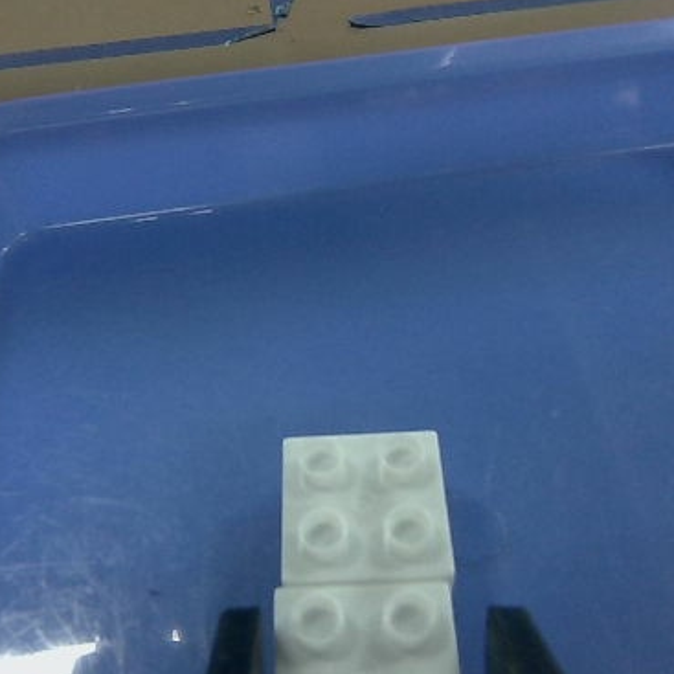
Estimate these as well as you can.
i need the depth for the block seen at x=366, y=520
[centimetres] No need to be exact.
approx. 17 centimetres

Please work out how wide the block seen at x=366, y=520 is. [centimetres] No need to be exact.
approx. 3 centimetres

